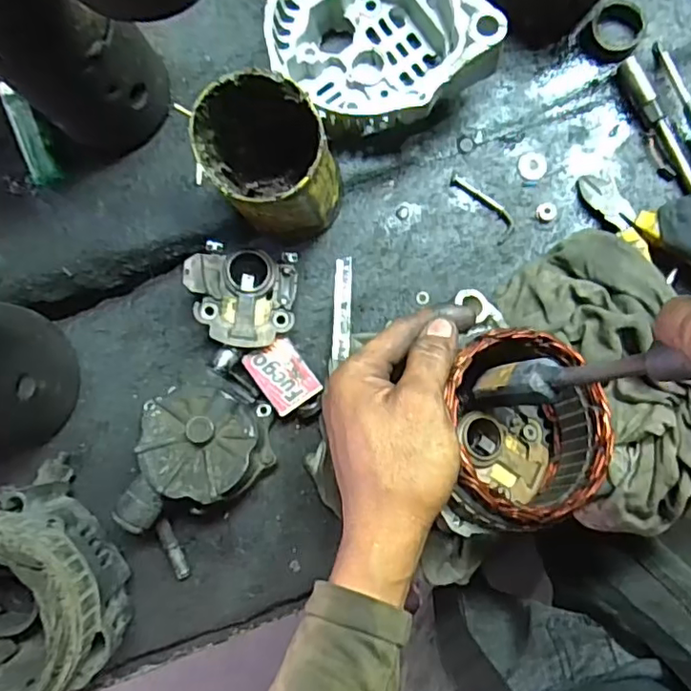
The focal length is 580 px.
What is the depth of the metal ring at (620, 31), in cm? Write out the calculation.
Edge pixels: (616, 1), (616, 60)
Physical span ≈ 4.4 cm
Span in the image = 60 - 1 = 59 px
Distance from the camera = focal length · physical span / span in the image = 580 · 4.4 / 59 = 43.3 cm
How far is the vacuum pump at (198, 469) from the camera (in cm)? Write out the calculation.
Edge pixels: (243, 390), (131, 534)
Physical span ≈ 12.9 cm
Span in the image = √((243 - 131)² + (534 - 390)²) = 182 px
Distance from the camera = focal length · physical span / span in the image = 580 · 12.9 / 182 = 41.1 cm
